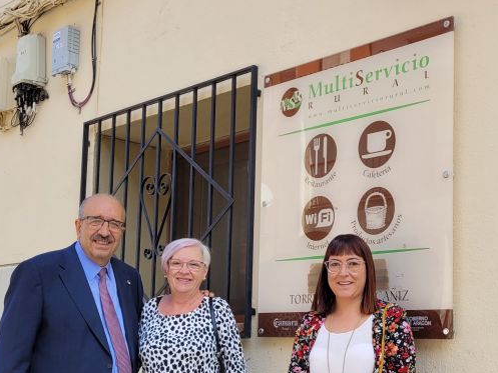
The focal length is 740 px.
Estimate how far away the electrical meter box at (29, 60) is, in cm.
519.1
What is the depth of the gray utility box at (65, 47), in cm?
496.9
